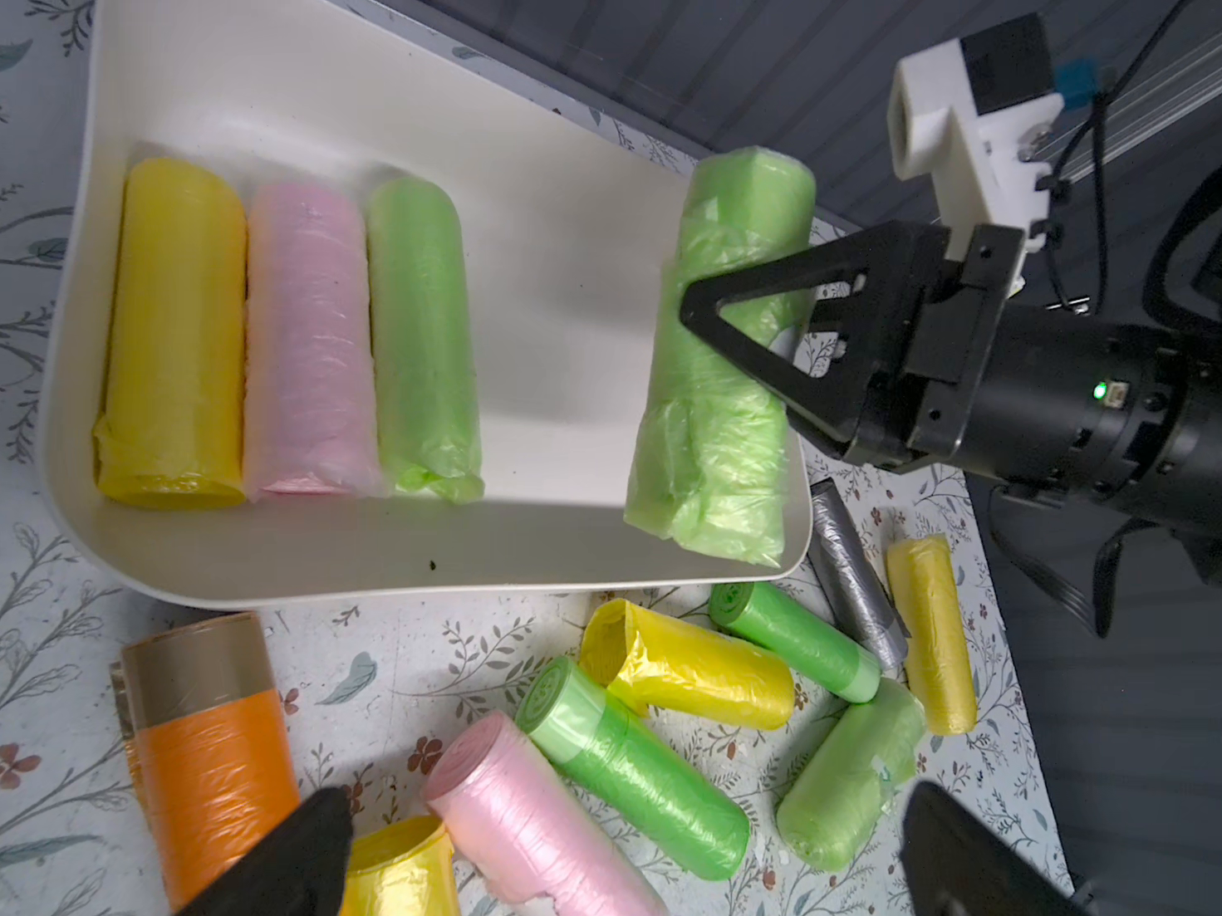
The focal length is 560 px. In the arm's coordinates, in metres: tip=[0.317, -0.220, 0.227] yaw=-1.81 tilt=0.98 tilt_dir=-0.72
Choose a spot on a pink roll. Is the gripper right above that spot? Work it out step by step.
Pink roll: at (553, 865)
Where the gripper would land: (365, 756)
Offset right in the image ~ 0.074 m
Offset up in the image ~ -0.043 m
Image right, in the arm's axes = (cos(yaw), sin(yaw)) = (cos(-1.81), sin(-1.81)) = (-0.237, -0.972)
Image up, in the arm's axes = (-sin(yaw), cos(yaw)) = (0.972, -0.237)
Move = offset right * image right + offset up * image up = 0.074 * (-0.237, -0.972) + (-0.043) * (0.972, -0.237) = (-0.059, -0.062) m
Goal = tip + move = (0.317, -0.220) + (-0.059, -0.062) = (0.258, -0.282) m
Length of the move = sqrt((-0.059)**2 + (-0.062)**2) = 0.086 m
Lined up (within 0.02 m)? 0.086 >= 0.02, so no
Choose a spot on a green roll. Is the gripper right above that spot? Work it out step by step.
Green roll: at (592, 737)
Where the gripper would land: (365, 756)
Offset right in the image ~ 0.096 m
Offset up in the image ~ 0.006 m
Image right, in the arm's axes = (cos(yaw), sin(yaw)) = (cos(-1.81), sin(-1.81)) = (-0.237, -0.972)
Image up, in the arm's axes = (-sin(yaw), cos(yaw)) = (0.972, -0.237)
Move = offset right * image right + offset up * image up = 0.096 * (-0.237, -0.972) + 0.006 * (0.972, -0.237) = (-0.017, -0.095) m
Goal = tip + move = (0.317, -0.220) + (-0.017, -0.095) = (0.300, -0.315) m
Length of the move = sqrt((-0.017)**2 + (-0.095)**2) = 0.097 m
Lined up (within 0.02 m)? 0.097 >= 0.02, so no
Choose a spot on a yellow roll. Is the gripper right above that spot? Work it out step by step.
Yellow roll: at (166, 433)
Where the gripper would land: (365, 756)
Offset right in the image ~ -0.095 m
Offset up in the image ~ 0.107 m
Image right, in the arm's axes = (cos(yaw), sin(yaw)) = (cos(-1.81), sin(-1.81)) = (-0.237, -0.972)
Image up, in the arm's axes = (-sin(yaw), cos(yaw)) = (0.972, -0.237)
Move = offset right * image right + offset up * image up = -0.095 * (-0.237, -0.972) + 0.107 * (0.972, -0.237) = (0.127, 0.067) m
Goal = tip + move = (0.317, -0.220) + (0.127, 0.067) = (0.444, -0.153) m
Length of the move = sqrt(0.127**2 + 0.067**2) = 0.144 m
Lined up (within 0.02 m)? 0.144 >= 0.02, so no
